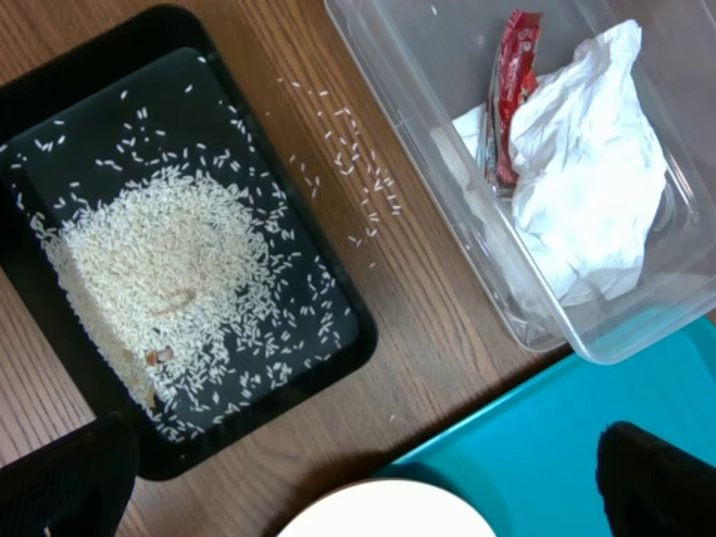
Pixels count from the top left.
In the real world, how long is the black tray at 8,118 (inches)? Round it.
Roughly 11 inches at its longest.
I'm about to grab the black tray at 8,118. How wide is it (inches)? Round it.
Around 8 inches across.
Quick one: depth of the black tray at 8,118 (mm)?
I'd estimate 326 millimetres.
